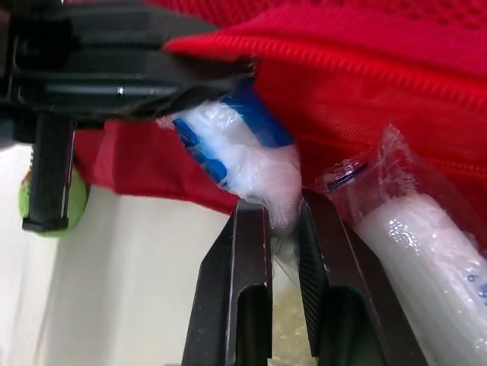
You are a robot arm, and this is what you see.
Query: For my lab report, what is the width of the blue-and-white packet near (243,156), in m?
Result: about 0.025 m
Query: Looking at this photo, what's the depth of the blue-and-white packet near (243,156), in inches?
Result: about 3.1 in
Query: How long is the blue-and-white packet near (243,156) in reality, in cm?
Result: about 3.8 cm
